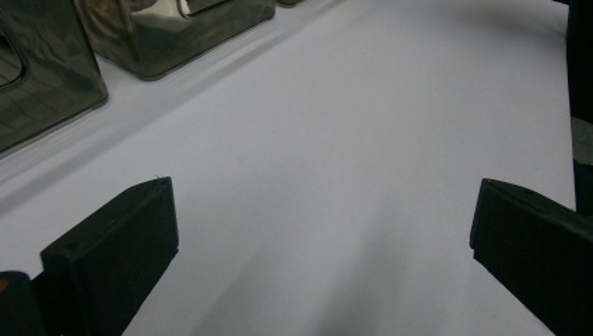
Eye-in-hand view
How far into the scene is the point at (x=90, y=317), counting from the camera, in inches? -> 2.3 in
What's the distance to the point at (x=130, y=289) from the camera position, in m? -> 0.068 m
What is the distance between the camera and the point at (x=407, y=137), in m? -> 0.198 m
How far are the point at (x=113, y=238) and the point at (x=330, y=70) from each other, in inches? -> 8.2 in
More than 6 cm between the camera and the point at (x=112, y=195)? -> yes
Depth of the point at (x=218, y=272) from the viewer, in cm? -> 12.8 cm
